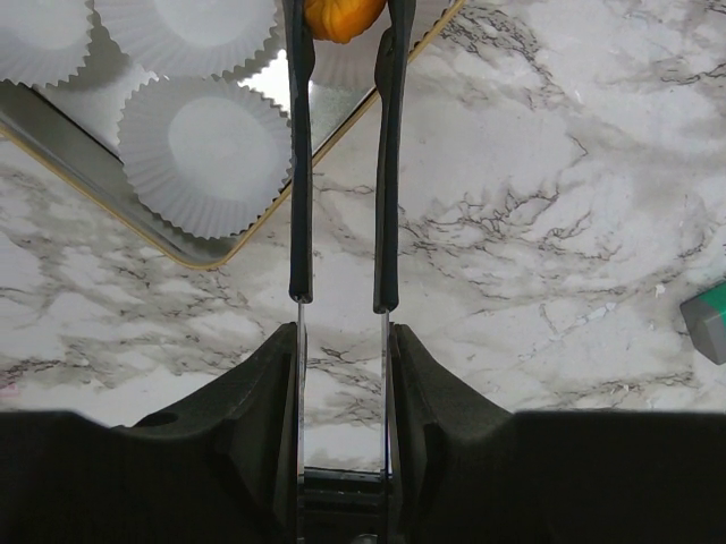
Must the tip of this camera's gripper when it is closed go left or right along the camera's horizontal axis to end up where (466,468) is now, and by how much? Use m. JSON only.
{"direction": "right", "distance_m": 0.018}

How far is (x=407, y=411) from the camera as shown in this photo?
99mm

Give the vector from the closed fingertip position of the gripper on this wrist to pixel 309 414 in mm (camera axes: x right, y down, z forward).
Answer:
(-34, 77, 161)

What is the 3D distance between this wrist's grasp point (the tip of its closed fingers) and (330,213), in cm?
12.0

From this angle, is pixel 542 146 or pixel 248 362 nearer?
pixel 248 362

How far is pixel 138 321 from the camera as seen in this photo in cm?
27.6

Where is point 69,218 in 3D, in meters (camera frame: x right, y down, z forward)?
(-0.168, -0.034, 0.249)

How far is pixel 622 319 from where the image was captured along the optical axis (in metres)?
0.291

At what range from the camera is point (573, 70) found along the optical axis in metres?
0.231

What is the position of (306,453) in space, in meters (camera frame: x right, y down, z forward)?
(-0.044, 0.129, 0.324)

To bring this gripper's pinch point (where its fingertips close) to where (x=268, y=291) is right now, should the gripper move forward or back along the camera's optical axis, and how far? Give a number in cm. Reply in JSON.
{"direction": "forward", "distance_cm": 12.3}

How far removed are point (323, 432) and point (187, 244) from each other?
0.169 m

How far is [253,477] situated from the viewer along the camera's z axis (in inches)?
3.35

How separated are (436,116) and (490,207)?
0.201ft

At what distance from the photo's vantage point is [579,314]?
289 mm

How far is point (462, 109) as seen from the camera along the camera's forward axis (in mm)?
236

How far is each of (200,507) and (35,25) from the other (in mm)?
246

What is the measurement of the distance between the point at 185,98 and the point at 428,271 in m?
0.163

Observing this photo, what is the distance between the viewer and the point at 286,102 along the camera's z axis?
22.9cm

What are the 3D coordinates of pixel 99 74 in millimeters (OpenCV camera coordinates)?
(-133, -102, 219)

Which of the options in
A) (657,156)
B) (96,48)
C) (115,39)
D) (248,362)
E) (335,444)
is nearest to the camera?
(248,362)

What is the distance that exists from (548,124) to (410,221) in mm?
92

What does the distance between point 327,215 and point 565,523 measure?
0.233 m

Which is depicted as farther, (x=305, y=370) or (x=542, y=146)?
(x=305, y=370)

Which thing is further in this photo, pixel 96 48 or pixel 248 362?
pixel 96 48

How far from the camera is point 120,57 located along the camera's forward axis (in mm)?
218

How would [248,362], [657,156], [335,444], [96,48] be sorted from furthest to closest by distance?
[335,444], [657,156], [96,48], [248,362]
